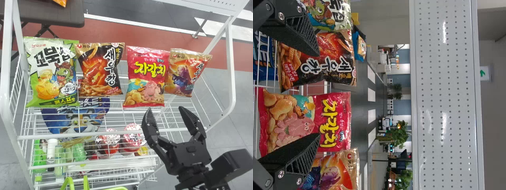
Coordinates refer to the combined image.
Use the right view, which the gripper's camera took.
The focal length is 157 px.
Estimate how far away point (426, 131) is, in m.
0.444
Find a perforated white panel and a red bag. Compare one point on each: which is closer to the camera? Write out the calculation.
Perforated white panel: at (446, 95), depth: about 44.3 cm
Red bag: at (304, 123), depth: about 36.8 cm
Comparison: 36.8 < 44.3
Answer: red bag
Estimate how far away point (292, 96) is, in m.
0.371
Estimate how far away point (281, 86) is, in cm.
37.6
